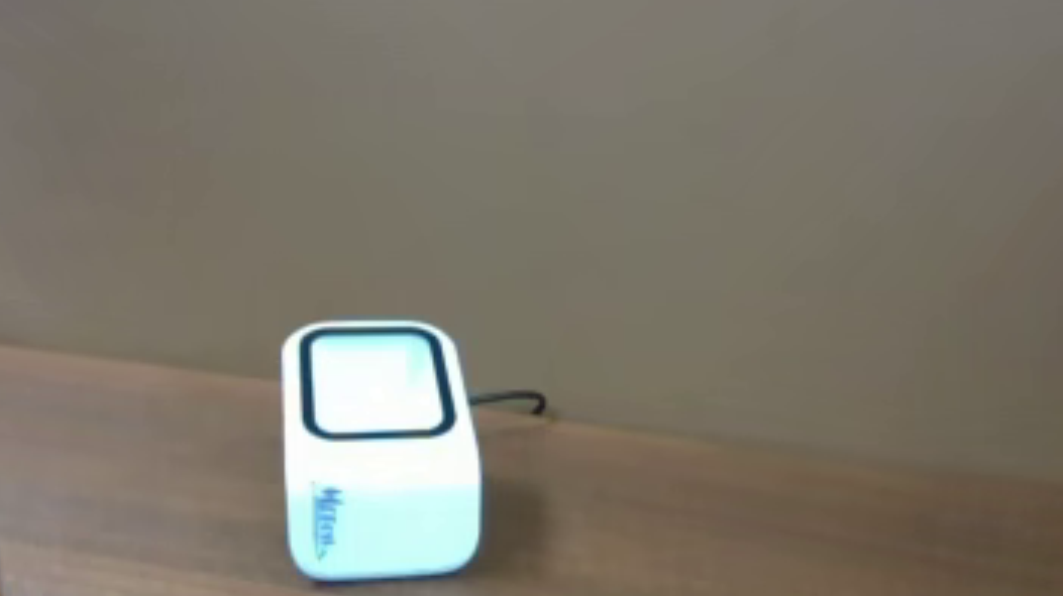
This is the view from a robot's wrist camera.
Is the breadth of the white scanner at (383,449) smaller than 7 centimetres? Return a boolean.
false
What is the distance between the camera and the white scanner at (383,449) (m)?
Somewhere near 0.448 metres.
